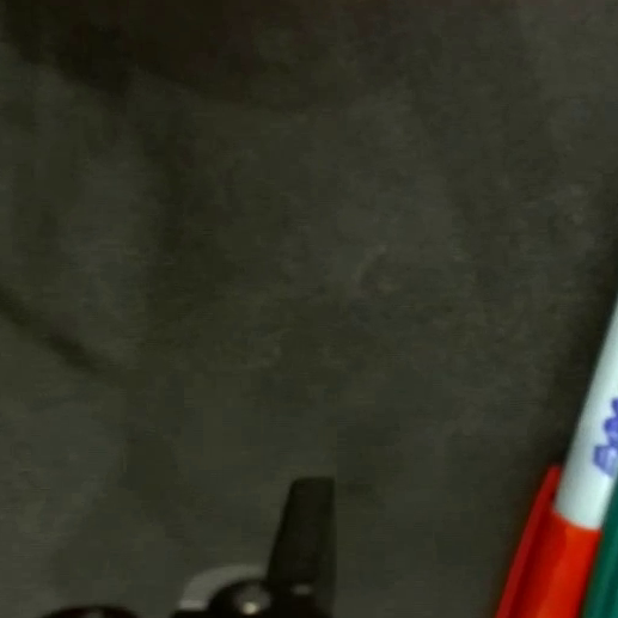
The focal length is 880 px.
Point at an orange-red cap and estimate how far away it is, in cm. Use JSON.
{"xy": [554, 556], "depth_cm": 15.7}
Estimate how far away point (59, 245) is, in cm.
16.4
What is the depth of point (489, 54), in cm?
14.1
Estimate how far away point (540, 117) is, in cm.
14.3
